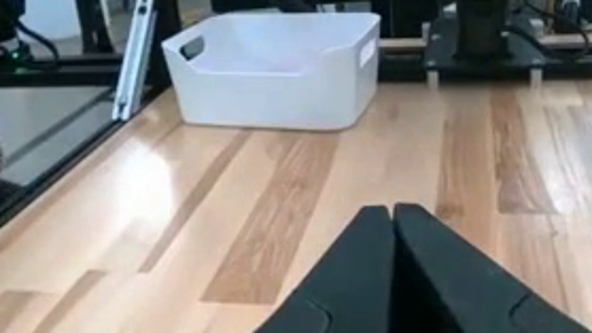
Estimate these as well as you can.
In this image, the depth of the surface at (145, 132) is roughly 68.0 cm.
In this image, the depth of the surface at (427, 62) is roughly 72.9 cm.
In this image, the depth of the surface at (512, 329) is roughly 6.7 cm.
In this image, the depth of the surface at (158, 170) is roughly 59.9 cm.
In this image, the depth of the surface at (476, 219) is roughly 47.4 cm.
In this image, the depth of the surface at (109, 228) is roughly 51.2 cm.
